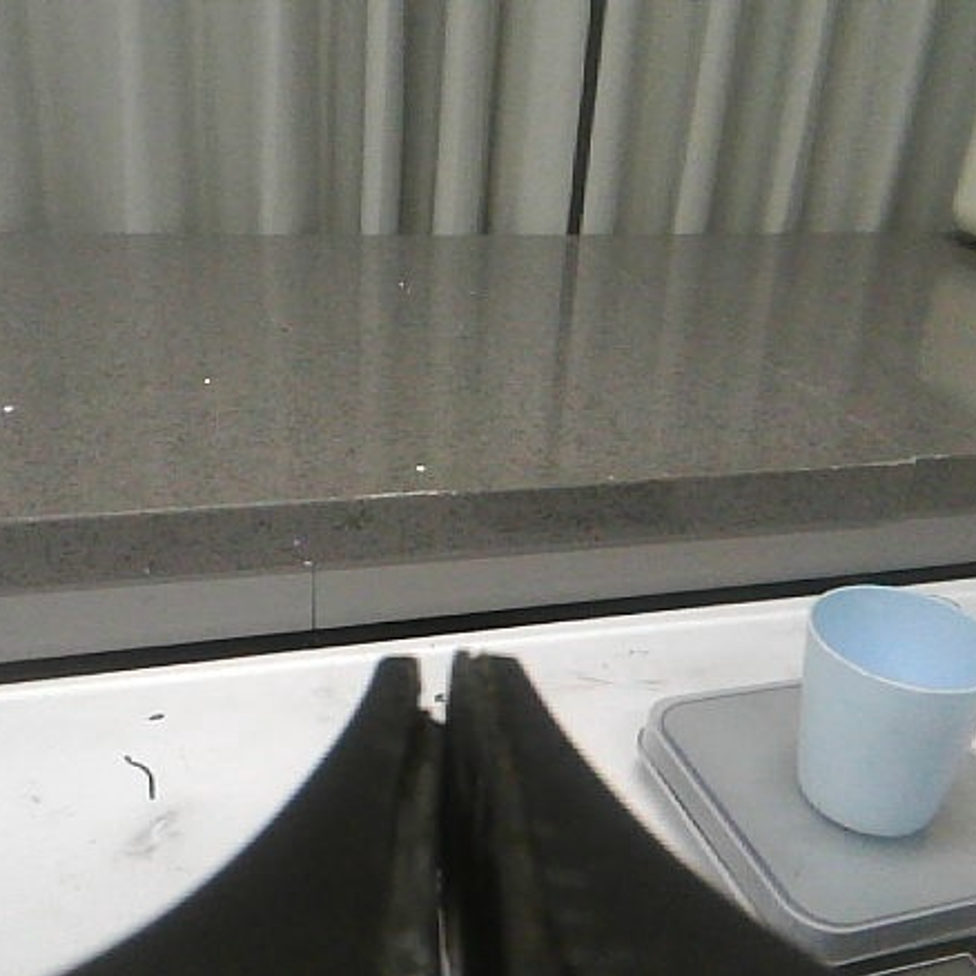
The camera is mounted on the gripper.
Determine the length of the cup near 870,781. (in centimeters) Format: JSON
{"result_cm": 10.3}
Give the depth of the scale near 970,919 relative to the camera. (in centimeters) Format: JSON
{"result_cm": 43.2}
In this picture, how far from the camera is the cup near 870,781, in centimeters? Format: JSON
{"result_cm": 44.1}
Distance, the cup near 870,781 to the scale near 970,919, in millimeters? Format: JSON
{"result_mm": 63}
